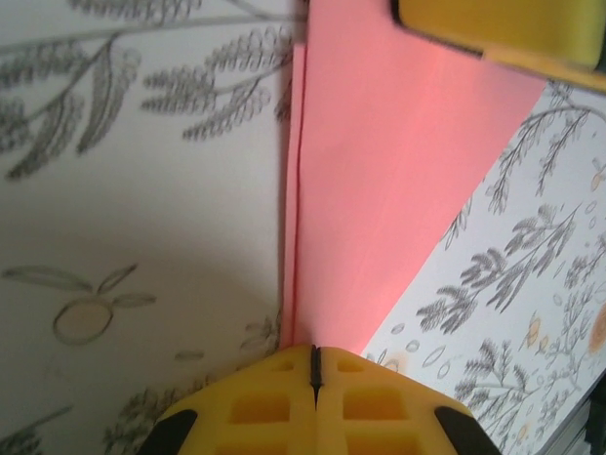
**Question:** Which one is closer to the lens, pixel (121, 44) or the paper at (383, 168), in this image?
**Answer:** pixel (121, 44)

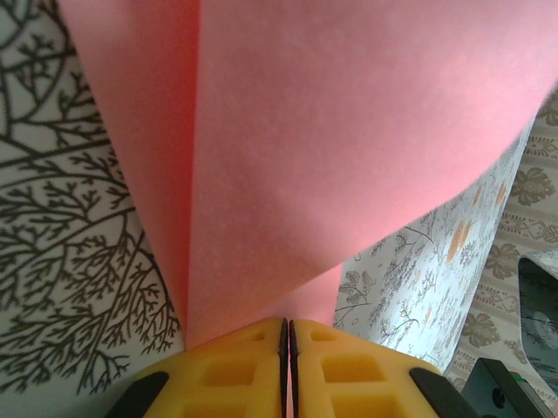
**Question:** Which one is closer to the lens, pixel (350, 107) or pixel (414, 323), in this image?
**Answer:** pixel (350, 107)

